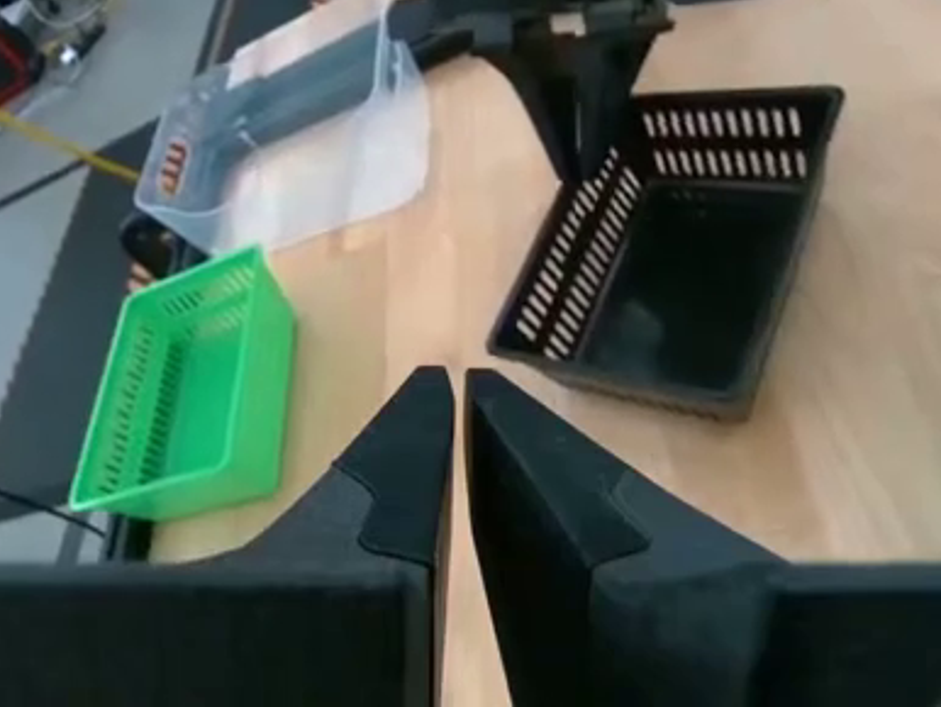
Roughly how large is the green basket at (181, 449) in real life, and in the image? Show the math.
Real size ≈ 15.2 cm
Opposite edges: (171, 519), (199, 267)
Size in pixels = sqrt((199 - 171)^2 + (519 - 267)^2) = 254 px
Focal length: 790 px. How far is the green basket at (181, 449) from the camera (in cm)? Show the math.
Distance from the camera = focal length * real size / size in pixels = 790 * 15.2 / 254 = 47.3 cm
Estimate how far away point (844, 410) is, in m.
0.306
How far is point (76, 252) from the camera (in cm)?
262.1
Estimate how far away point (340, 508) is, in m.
0.067
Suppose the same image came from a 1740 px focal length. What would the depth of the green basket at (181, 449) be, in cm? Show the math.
Distance from the camera = focal length * real size / size in pixels = 1740 * 15.2 / 254 = 104.1 cm
